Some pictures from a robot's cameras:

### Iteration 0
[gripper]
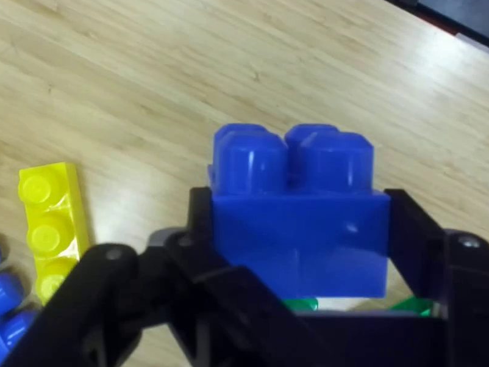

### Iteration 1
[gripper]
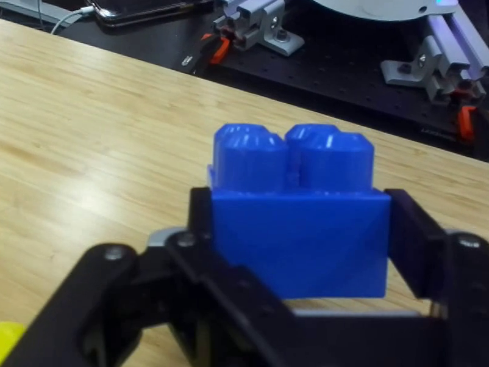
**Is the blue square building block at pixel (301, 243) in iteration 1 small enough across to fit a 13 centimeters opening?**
Yep

